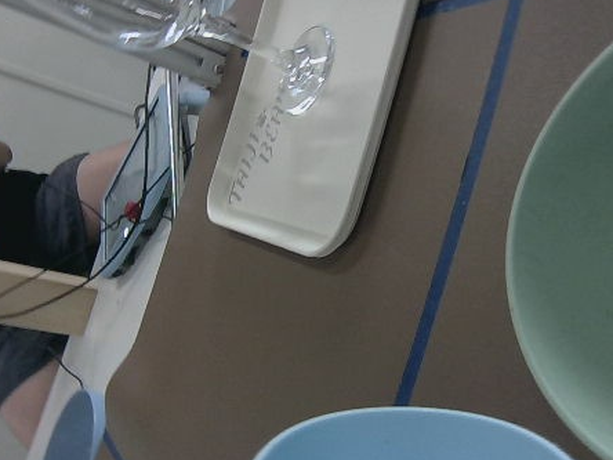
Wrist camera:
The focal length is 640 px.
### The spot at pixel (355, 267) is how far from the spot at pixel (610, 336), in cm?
19 cm

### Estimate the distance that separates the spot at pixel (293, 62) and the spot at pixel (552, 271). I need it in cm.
36 cm

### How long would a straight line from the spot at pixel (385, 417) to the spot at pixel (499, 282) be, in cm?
14 cm

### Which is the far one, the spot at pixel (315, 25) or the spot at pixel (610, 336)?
The spot at pixel (315, 25)

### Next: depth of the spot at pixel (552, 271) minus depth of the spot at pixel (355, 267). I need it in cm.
-17 cm

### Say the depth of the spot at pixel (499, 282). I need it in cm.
28 cm

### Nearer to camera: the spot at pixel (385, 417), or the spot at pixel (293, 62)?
The spot at pixel (385, 417)

